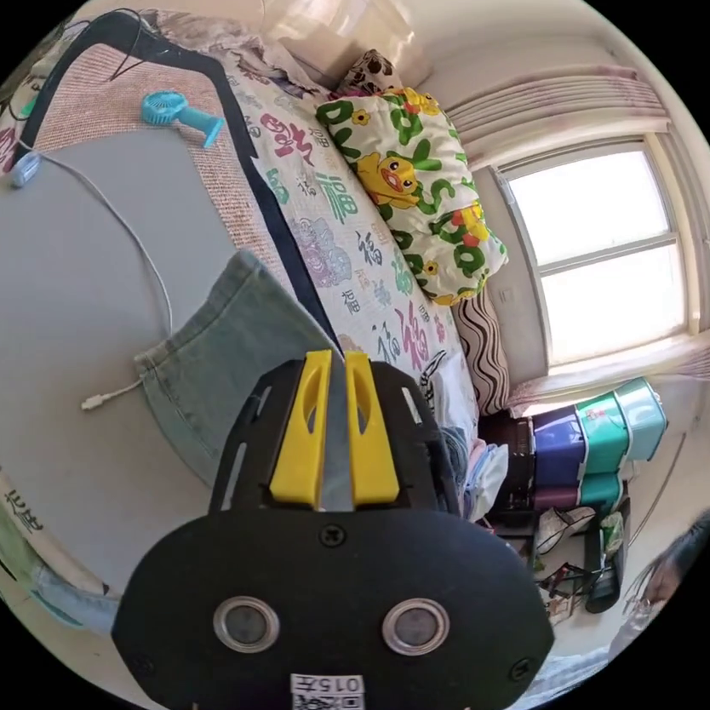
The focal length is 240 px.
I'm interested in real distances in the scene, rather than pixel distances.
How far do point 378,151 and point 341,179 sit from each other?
19.3 cm

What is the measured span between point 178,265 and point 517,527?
8.107 ft

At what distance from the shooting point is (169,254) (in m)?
0.26

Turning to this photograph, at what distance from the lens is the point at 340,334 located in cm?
52.4

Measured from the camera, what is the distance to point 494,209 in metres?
1.29

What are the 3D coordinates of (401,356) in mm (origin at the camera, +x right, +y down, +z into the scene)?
(140, 4, 716)

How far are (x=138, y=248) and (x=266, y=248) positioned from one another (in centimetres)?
22.8

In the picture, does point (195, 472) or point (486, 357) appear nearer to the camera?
point (195, 472)

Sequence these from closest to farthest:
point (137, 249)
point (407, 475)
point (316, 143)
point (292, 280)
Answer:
1. point (407, 475)
2. point (137, 249)
3. point (292, 280)
4. point (316, 143)

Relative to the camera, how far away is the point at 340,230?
60.6 cm

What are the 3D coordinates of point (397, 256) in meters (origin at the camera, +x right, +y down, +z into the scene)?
(0.165, -0.368, 0.849)

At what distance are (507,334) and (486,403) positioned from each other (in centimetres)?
54.9

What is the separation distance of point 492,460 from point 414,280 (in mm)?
828

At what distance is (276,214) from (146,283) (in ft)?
1.00

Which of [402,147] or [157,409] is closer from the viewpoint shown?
[157,409]

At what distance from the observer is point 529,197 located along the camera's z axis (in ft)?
4.14

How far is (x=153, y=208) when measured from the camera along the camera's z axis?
0.771 ft

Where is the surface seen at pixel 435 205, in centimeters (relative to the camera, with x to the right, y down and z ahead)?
(33.2, -59.4, 82.0)

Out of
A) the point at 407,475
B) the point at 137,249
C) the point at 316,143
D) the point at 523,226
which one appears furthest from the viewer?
the point at 523,226

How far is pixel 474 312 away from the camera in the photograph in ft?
4.42

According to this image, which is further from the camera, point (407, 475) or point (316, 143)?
point (316, 143)

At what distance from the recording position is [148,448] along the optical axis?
203 mm

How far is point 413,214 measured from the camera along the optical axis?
2.646 ft
